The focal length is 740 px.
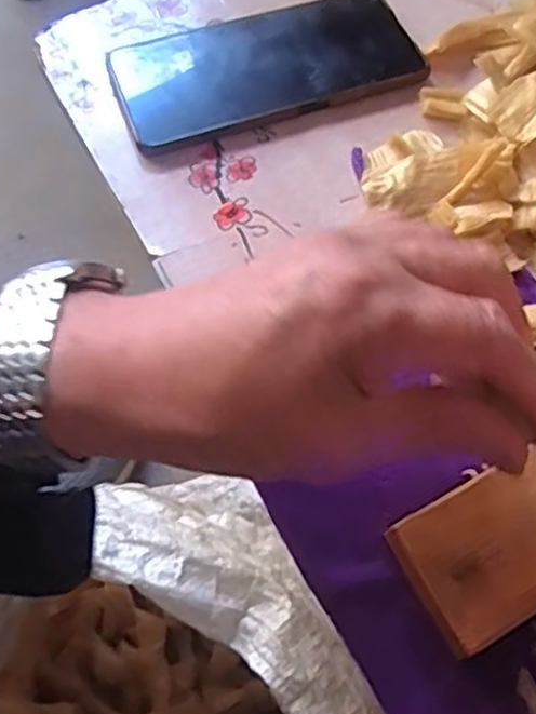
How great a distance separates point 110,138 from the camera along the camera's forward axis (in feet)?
1.23

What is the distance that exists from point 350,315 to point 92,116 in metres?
0.24

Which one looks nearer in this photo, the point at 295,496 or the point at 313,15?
the point at 295,496

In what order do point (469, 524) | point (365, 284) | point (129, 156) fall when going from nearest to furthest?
point (365, 284)
point (469, 524)
point (129, 156)

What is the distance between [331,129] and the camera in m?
0.38

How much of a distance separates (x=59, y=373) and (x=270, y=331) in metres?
0.06

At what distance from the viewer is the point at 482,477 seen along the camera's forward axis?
284mm

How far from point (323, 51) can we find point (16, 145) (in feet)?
2.64

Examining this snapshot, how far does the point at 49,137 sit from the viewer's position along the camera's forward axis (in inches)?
42.55

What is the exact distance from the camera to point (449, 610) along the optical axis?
26.8 cm

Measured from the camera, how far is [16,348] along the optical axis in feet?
0.74

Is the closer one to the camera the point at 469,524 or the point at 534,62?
the point at 469,524

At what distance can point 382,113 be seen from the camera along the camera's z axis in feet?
1.26

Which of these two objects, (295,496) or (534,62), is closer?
(295,496)

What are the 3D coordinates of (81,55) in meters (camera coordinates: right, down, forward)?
(-0.105, -0.168, 0.396)

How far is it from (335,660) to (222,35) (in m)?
0.32

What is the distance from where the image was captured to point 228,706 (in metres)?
0.49

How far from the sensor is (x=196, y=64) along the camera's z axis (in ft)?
1.27

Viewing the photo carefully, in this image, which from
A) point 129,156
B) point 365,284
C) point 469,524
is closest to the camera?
point 365,284

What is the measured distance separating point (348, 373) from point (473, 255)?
5.8 centimetres

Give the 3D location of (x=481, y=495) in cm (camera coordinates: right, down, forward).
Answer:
(7.7, 4.8, 28.1)

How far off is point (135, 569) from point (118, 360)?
0.591ft

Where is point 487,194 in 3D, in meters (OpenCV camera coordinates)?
(0.108, -0.080, 0.355)
